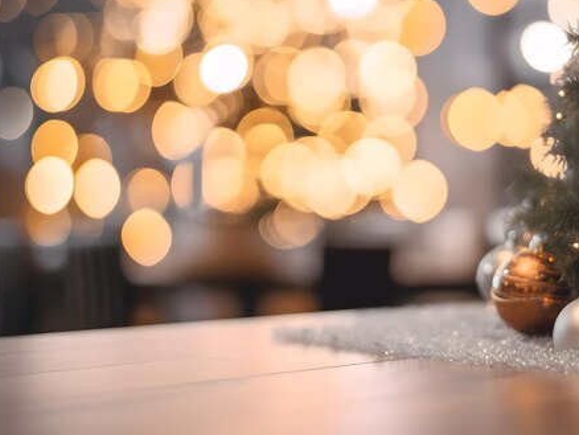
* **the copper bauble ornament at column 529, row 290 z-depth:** 1.2 m.
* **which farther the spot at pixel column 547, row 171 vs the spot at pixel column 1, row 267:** The spot at pixel column 1, row 267.
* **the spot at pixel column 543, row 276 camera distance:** 1.2 m.
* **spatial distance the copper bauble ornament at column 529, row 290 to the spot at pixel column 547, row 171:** 0.1 m.
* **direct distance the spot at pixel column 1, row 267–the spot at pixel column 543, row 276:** 0.7 m.
